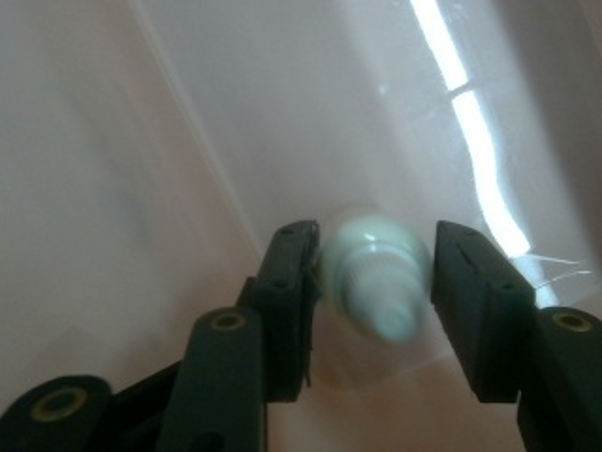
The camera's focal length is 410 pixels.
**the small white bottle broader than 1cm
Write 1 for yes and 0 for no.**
1

